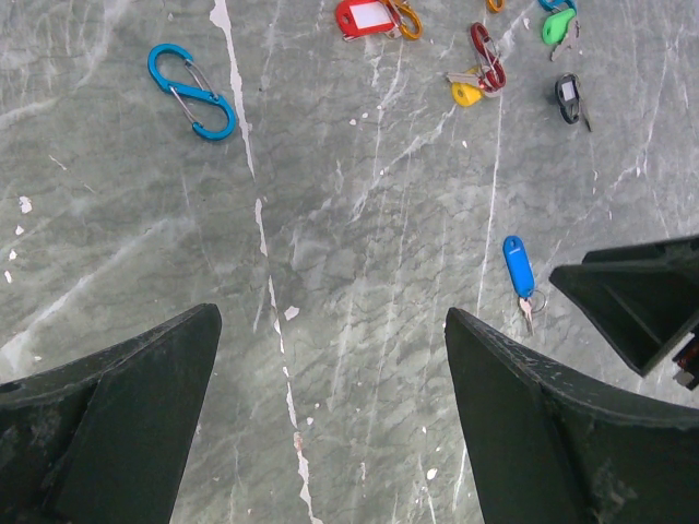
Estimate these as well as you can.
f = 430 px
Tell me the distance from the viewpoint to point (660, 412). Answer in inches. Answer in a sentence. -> Relative to the camera, point (660, 412) sits at a depth of 2.4 inches.
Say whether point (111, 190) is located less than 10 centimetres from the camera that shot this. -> no
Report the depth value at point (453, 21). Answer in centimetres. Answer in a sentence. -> Relative to the camera, point (453, 21) sits at a depth of 31.2 centimetres.
